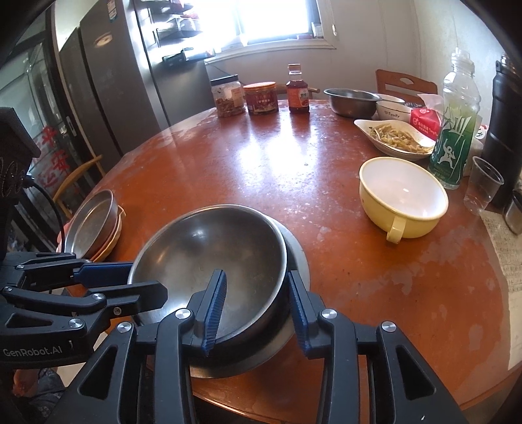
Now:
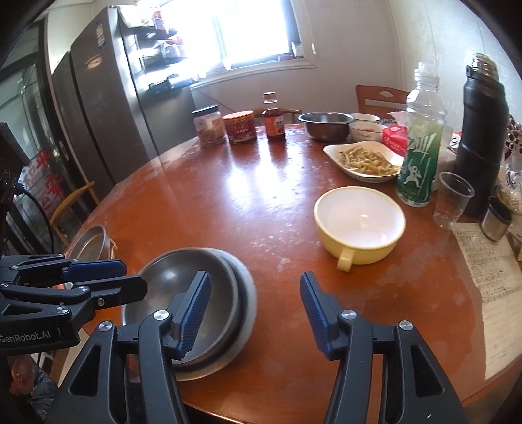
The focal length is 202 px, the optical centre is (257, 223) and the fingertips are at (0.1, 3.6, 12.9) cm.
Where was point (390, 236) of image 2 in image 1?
[433, 212]
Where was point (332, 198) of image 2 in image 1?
[374, 167]
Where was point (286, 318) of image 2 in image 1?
[332, 295]
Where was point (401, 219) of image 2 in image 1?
[443, 195]
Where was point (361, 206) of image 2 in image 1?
[403, 179]
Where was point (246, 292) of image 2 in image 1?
[293, 259]
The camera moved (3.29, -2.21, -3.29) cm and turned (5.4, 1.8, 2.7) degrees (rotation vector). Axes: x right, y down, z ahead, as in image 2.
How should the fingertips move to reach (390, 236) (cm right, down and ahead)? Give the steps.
In image 1: (433, 212)
Lens distortion: too large to triangulate
Estimated depth ≈ 19.5 cm
Right of the camera ≈ 15.2 cm
Down from the camera ≈ 1.5 cm
From the fingertips = (right, down, depth) - fingertips = (15.2, 1.5, 19.5) - (0.1, 3.6, 12.9) = (15.1, -2.1, 6.6) cm
Would closing now pinch that exact spot? no
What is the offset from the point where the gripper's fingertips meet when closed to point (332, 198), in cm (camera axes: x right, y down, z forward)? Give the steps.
In image 1: (374, 167)
Lens distortion: too large to triangulate
Estimated depth ≈ 25.1 cm
Right of the camera ≈ 9.9 cm
Down from the camera ≈ -3.3 cm
From the fingertips = (right, down, depth) - fingertips = (9.9, -3.3, 25.1) - (0.1, 3.6, 12.9) = (9.8, -6.9, 12.2) cm
Would closing now pinch that exact spot? no
